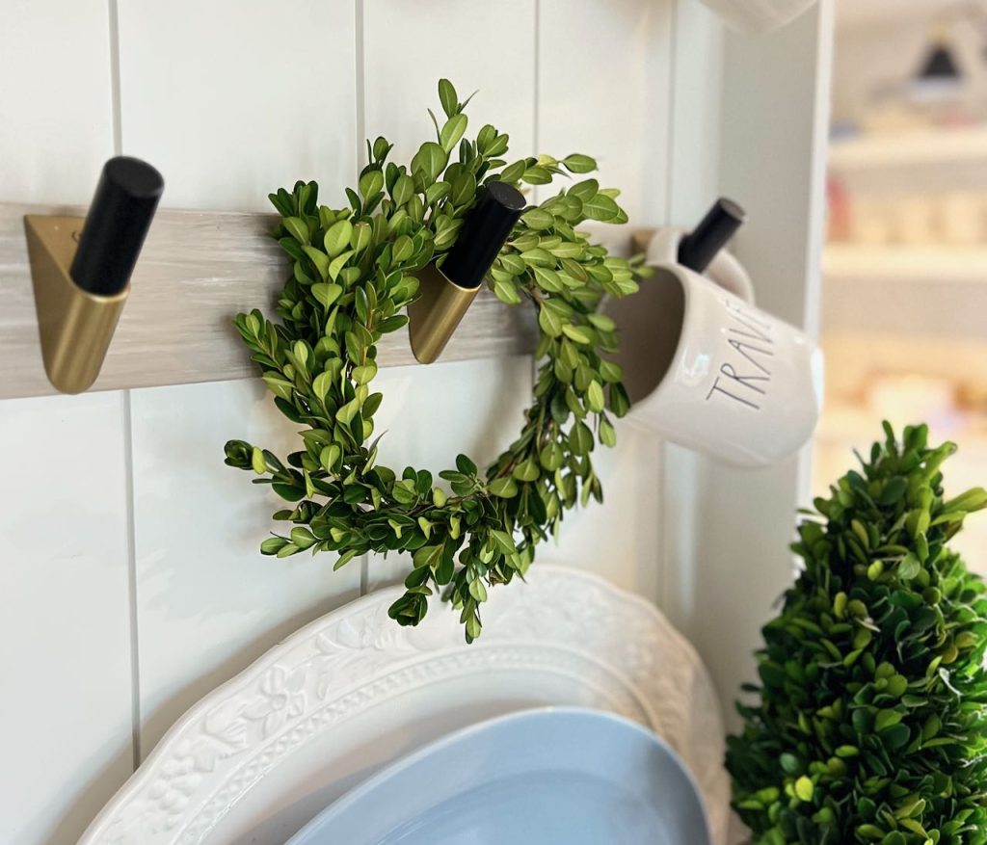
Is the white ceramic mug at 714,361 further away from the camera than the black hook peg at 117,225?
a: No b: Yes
b

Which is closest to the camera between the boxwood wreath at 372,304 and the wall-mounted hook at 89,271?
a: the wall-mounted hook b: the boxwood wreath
a

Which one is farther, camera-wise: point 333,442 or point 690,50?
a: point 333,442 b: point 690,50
b

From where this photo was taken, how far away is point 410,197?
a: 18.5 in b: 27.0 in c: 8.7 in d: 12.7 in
b

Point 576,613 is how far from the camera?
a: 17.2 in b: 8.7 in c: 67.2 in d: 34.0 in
d

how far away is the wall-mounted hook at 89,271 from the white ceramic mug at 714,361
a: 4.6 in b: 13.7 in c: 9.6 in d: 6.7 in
b

